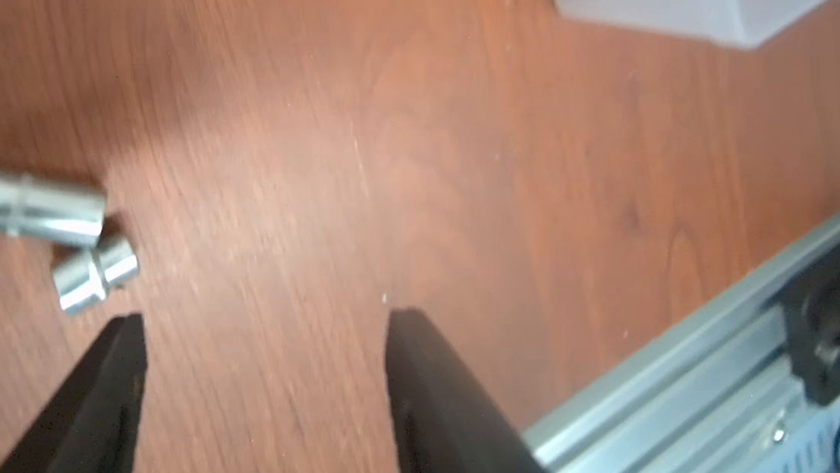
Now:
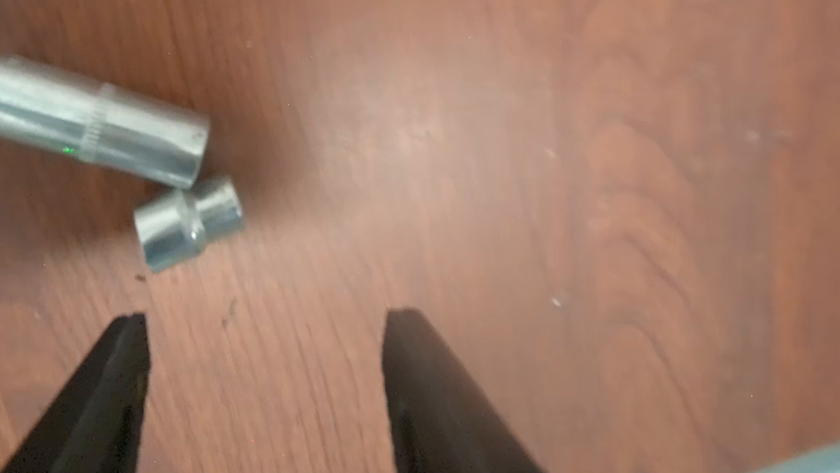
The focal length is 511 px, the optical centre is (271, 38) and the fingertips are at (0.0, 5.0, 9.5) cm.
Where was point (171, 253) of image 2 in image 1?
[83, 303]
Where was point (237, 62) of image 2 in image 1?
[126, 146]
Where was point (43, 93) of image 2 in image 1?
out of view
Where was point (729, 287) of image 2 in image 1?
[502, 268]
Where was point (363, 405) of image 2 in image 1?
[248, 411]
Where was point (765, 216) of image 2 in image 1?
[515, 212]
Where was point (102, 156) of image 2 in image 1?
[25, 230]
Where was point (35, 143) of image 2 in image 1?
out of view
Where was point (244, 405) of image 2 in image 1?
[151, 427]
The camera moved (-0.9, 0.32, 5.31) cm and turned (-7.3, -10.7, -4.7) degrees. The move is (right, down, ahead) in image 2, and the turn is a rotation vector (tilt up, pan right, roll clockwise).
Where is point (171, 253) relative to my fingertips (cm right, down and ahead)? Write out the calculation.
In image 1: (83, 303)
Lens distortion: small, but non-square pixels can throw off triangulation
Depth by eye ≈ 11.8 cm
Right of the camera ≈ -2.3 cm
Down from the camera ≈ 4.7 cm
Offset = (right, down, depth) − fingertips = (-2.3, 4.7, 11.8) − (0.0, 5.0, 9.5) = (-2.3, -0.3, 2.3) cm
Between the fingers? no
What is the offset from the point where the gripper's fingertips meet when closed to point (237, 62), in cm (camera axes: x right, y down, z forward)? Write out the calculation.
In image 1: (126, 146)
Lens distortion: small
Without the rotation = (126, 146) rotated by (7.3, 10.7, 4.7) degrees = (221, 69)
Parallax in x = 221 − 237 = -16 px
Pixels from centre = 221 − 271 = -50 px
Depth = (focal length × move right − pixels from centre × move ahead) / parallax = (511 × (-0.9) − (-50) × 5.31) / (-16) = (-459.9 − (-265.5)) / (-16) = -194.4 / (-16) = 12.2 cm
Right of the camera = (x − centre x) × depth / focal length = (237 − 271) × 12.2 / 511 = -0.8 cm
Down from the camera = (y − centre y) × depth / focal length = (62 − 38) × 12.2 / 511 = 0.6 cm
Offset = (right, down, depth) − fingertips = (-0.8, 0.6, 12.2) − (0.0, 5.0, 9.5) = (-0.8, -4.4, 2.7) cm
Between the fingers? no
